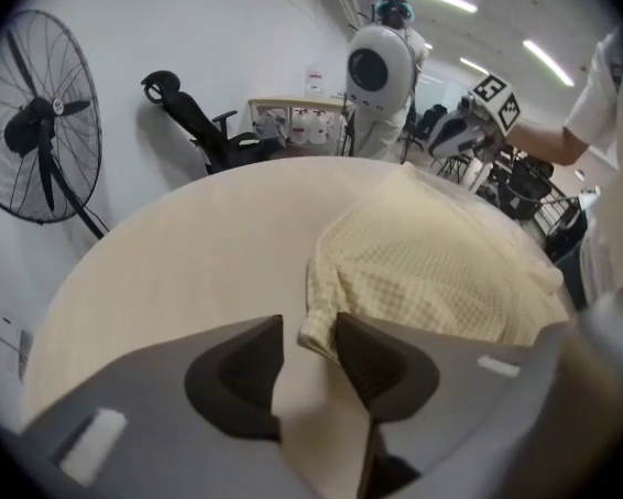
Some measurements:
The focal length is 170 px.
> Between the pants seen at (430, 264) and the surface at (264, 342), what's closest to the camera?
It looks like the surface at (264, 342) is nearer.
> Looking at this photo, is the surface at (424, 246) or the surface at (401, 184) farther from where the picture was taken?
The surface at (401, 184) is farther.
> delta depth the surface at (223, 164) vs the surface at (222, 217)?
Around 77.6 centimetres deeper.
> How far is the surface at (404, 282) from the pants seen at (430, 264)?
I get 4.5 centimetres.
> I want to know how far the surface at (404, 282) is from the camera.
It's 12.7 centimetres away.
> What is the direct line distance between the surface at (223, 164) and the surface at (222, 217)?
Best guess: 105.3 centimetres.
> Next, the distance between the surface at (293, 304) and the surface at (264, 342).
roughly 3.9 centimetres
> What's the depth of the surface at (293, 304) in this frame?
Depth: 11.4 centimetres.
